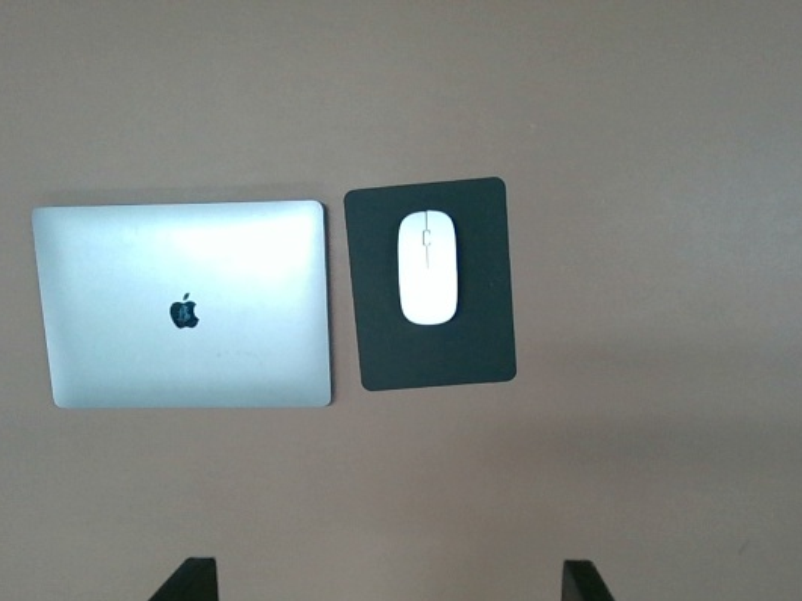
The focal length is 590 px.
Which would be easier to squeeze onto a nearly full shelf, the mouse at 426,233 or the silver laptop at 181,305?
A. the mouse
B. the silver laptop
A
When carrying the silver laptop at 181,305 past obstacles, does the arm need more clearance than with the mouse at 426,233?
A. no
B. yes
B
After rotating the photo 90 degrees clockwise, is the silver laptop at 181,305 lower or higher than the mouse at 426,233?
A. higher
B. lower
A
